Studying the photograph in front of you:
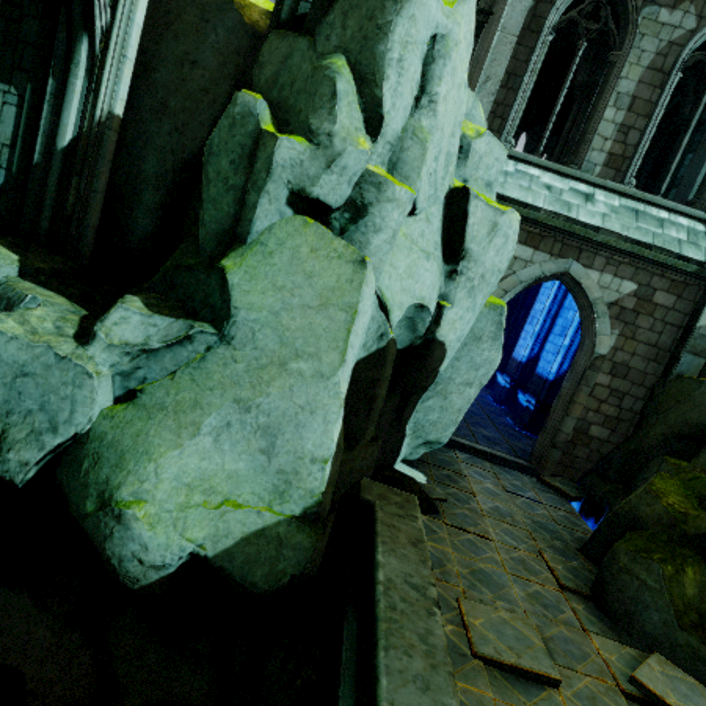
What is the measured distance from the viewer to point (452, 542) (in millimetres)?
8572

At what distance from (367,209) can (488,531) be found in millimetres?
6336

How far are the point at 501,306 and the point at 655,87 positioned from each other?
731 centimetres

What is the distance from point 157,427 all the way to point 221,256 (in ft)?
7.86

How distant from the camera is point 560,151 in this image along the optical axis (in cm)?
1577

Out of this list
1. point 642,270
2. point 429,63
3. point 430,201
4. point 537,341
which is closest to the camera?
point 429,63

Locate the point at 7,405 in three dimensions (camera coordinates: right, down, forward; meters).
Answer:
(-4.25, 0.65, 5.86)

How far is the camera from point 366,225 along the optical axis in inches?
257

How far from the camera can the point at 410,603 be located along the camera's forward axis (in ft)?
17.4

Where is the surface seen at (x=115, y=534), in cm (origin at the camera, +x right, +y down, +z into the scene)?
(-270, 205, 546)

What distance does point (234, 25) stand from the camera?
341 inches

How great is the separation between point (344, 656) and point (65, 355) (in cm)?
477

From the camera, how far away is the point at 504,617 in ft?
22.3

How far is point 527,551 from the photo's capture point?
30.2 ft

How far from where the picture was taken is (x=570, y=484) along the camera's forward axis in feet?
43.7

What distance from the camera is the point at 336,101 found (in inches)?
243

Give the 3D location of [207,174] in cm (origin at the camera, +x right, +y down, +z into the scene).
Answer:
(-196, -238, 664)

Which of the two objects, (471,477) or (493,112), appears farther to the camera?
(493,112)

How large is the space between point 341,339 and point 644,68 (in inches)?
460

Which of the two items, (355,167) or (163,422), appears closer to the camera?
(163,422)

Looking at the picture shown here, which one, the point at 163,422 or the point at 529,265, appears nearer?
the point at 163,422

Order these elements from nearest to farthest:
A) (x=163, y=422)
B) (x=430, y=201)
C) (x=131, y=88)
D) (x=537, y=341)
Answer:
(x=163, y=422)
(x=430, y=201)
(x=131, y=88)
(x=537, y=341)

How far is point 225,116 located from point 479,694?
7414 millimetres
